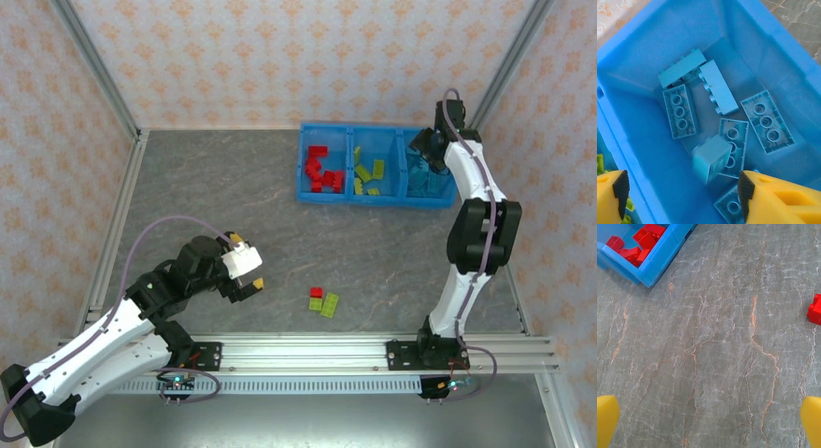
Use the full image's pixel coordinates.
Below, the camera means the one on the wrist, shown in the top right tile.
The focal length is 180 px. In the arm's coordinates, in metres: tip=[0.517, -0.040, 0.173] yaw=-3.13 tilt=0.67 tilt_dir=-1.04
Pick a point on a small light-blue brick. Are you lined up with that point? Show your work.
Small light-blue brick: at (712, 159)
Going straight down, the gripper lands at: (720, 154)
Gap right in the picture ≈ -0.007 m
Gap up in the picture ≈ -0.004 m
Picture right, in the arm's axes = (cos(yaw), sin(yaw)) = (cos(-3.13), sin(-3.13)) = (-1.000, -0.012)
Picture up, in the arm's axes = (-sin(yaw), cos(yaw)) = (0.012, -1.000)
Move = gap right × picture right + gap up × picture up = -0.007 × (-1.000, -0.012) + (-0.004) × (0.012, -1.000) = (0.007, 0.004) m
New position = tip + move = (0.517, -0.040) + (0.007, 0.004) = (0.524, -0.036) m
Length of the move = √(0.007² + 0.004²) = 0.008 m
Lined up (within 0.02 m)? 0.008 < 0.02, so yes
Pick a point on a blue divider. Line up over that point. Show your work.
Blue divider: at (611, 135)
Going straight down, the gripper lands at: (720, 154)
Gap right in the picture ≈ -0.081 m
Gap up in the picture ≈ 0.021 m
Picture right, in the arm's axes = (cos(yaw), sin(yaw)) = (cos(-3.13), sin(-3.13)) = (-1.000, -0.012)
Picture up, in the arm's axes = (-sin(yaw), cos(yaw)) = (0.012, -1.000)
Move = gap right × picture right + gap up × picture up = -0.081 × (-1.000, -0.012) + 0.021 × (0.012, -1.000) = (0.081, -0.020) m
New position = tip + move = (0.517, -0.040) + (0.081, -0.020) = (0.598, -0.060) m
Length of the move = √(0.081² + (-0.020)²) = 0.083 m
Lined up to begin with (within 0.02 m)? 0.083 ≥ 0.02, so no
